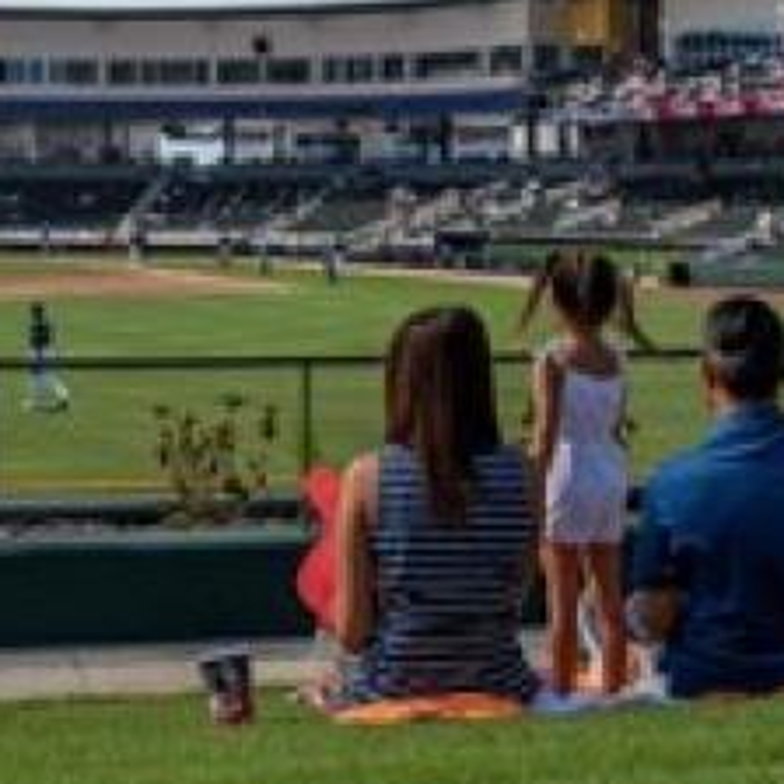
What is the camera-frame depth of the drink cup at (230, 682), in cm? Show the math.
Opposite edges: (226, 648), (226, 725)
True size across the line of sight ≈ 27.0 cm
Apparent size = 725 − 648 = 77 px
Focal length ≈ 2450 px
Depth = focal length × true size ÷ apparent size = 2450 × 27.0 ÷ 77 = 859.1 cm
